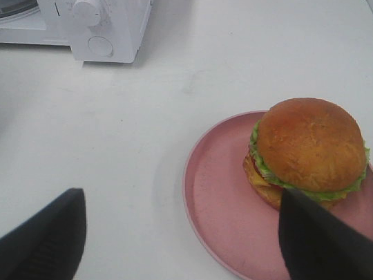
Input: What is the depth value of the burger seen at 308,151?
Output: 0.309 m
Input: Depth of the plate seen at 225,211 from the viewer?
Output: 0.374 m
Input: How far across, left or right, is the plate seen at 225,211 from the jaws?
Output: 0.050 m right
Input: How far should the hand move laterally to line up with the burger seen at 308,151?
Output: 0.115 m right
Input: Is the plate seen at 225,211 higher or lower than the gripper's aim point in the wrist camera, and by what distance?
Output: 0.152 m down
